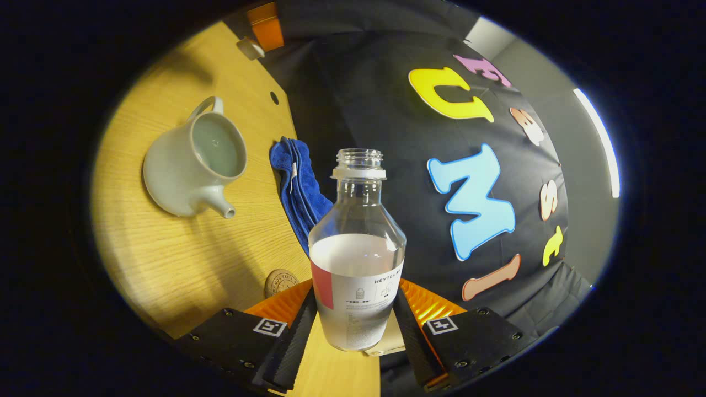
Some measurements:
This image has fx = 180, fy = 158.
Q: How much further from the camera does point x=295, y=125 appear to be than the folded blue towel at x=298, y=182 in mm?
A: 213
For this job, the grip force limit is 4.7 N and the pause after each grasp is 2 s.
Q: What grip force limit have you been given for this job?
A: The grip force limit is 4.7 N.
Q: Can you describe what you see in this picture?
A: Through a round wide-angle view, a clear bottle with a white and red label is between your gripper's fingers, with a pale green teapot and a blue cloth on a wooden table and colourful letters on a black backdrop.
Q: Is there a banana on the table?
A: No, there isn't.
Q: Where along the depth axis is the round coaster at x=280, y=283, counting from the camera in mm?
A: 165
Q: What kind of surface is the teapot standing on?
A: It is standing on a light-coloured wooden table.
